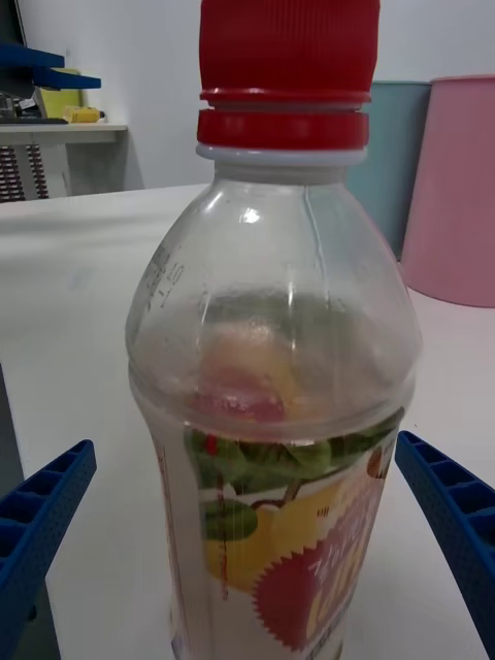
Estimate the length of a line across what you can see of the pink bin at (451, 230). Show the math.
True size ≈ 22.5 cm
Edge pixels: (448, 78), (448, 300)
Size in pixels = 300 − 78 = 222 px
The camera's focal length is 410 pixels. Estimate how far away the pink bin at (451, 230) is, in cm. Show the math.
Distance = focal length × true size ÷ size in pixels = 410 × 22.5 ÷ 222 = 41.6 cm
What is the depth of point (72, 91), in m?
1.986
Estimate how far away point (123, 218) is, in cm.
77.4
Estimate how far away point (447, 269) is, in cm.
45.0
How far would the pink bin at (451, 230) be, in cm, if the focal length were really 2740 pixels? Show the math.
Distance = focal length × true size ÷ size in pixels = 2740 × 22.5 ÷ 222 = 277.7 cm
